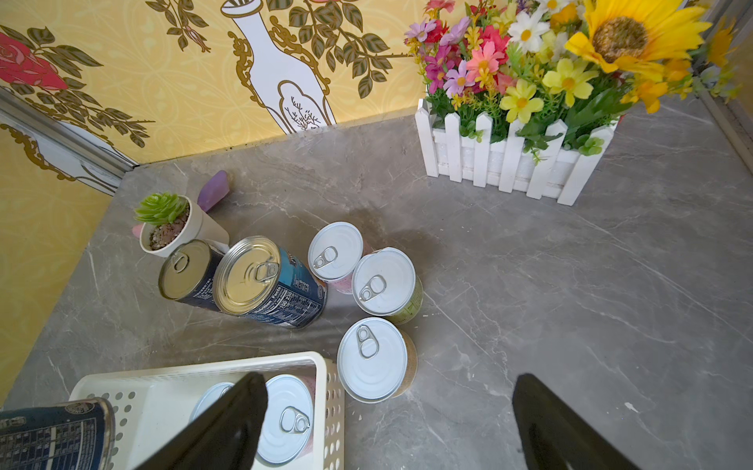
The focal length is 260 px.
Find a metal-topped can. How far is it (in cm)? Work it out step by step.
Pixel: (388, 289)
Edges: (356, 302), (416, 275)
Apparent size = sqrt((416 - 356)^2 + (302 - 275)^2) = 66 px
Actual size ≈ 7.4 cm
Depth = focal length * actual size / apparent size = 260 * 7.4 / 66 = 29.2 cm
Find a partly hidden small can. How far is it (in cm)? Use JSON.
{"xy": [377, 358], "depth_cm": 27.3}
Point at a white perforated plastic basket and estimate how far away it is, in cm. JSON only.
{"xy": [153, 397], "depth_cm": 38.3}
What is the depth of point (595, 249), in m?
0.320
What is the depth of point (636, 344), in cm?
27.3
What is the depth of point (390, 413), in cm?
30.3
